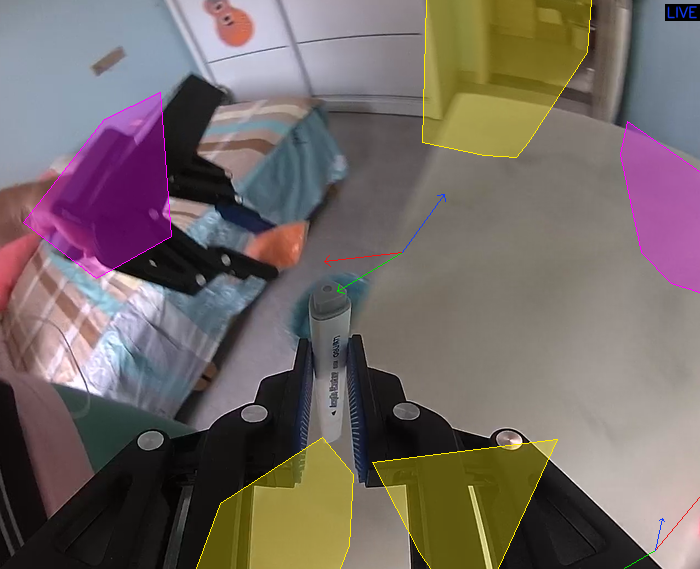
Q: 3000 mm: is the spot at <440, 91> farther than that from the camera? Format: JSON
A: {"estimate": false}
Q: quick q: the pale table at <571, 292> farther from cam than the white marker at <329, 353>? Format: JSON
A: {"estimate": true}
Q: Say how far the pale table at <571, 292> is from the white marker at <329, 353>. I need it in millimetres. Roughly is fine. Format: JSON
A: {"estimate_mm": 255}
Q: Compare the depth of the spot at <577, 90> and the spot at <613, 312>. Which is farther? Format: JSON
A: {"estimate": "spot at <577, 90>"}
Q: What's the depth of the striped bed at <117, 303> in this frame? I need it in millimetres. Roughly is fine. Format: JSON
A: {"estimate_mm": 823}
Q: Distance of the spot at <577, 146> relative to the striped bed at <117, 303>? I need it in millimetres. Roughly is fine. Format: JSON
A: {"estimate_mm": 1131}
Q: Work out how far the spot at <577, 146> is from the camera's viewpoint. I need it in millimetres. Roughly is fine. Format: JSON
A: {"estimate_mm": 351}
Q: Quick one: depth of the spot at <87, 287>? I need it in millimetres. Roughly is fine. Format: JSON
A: {"estimate_mm": 921}
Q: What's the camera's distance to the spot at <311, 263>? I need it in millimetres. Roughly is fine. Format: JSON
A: {"estimate_mm": 1306}
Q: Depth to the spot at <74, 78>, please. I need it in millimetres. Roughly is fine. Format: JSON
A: {"estimate_mm": 1366}
